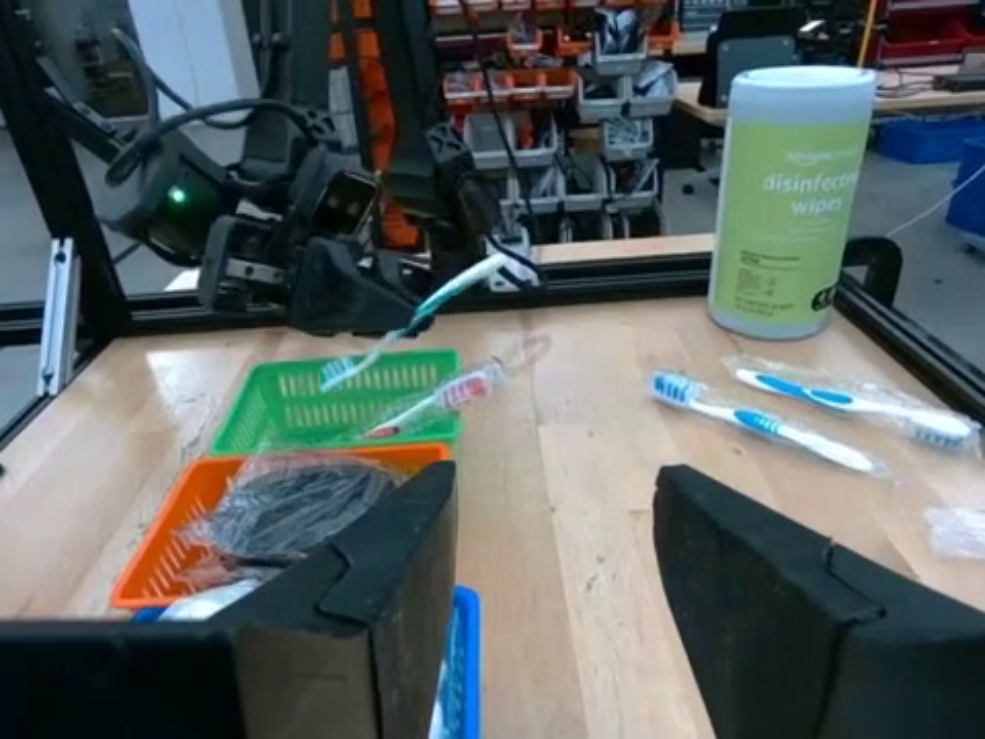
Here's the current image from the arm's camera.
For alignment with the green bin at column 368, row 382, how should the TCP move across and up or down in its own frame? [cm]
10.2 cm to the left, 12.5 cm down.
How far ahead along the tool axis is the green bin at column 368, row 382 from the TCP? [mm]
Approx. 372 mm.
